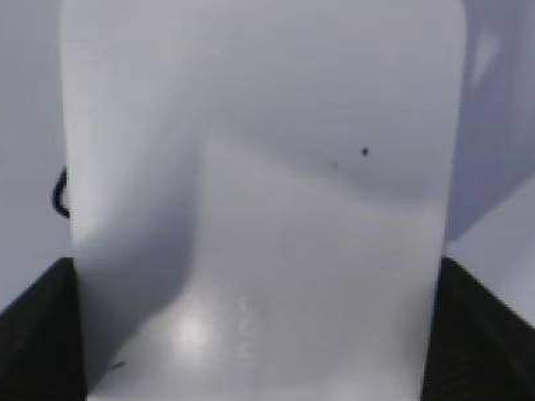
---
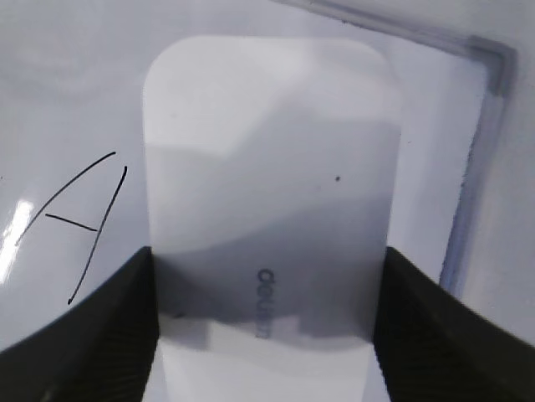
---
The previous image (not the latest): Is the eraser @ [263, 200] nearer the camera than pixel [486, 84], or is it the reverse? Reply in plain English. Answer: Between the eraser @ [263, 200] and pixel [486, 84], the one that comes first in depth is the eraser @ [263, 200].
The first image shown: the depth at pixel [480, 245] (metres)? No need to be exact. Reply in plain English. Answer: The camera is separated from pixel [480, 245] by 0.15 metres.
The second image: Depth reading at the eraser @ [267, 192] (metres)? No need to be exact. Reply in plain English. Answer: The distance from the camera to the eraser @ [267, 192] is 0.10 metres.
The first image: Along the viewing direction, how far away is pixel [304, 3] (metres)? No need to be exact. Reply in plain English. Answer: The distance between the lens and pixel [304, 3] is 0.09 metres.
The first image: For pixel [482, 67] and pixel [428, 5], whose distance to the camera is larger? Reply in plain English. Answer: When pixel [482, 67] and pixel [428, 5] are compared by camera distance, the farther is pixel [482, 67].
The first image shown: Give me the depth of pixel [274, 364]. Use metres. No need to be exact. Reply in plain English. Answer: The depth of pixel [274, 364] is 0.12 metres.
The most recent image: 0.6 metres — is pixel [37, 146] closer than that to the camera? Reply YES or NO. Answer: YES
